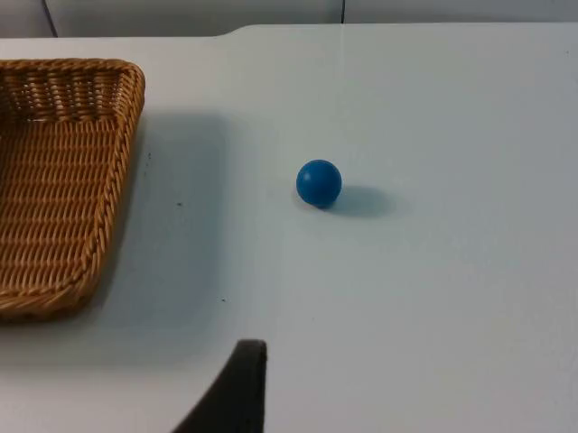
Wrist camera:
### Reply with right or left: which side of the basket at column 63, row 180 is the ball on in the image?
right

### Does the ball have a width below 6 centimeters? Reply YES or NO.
YES.

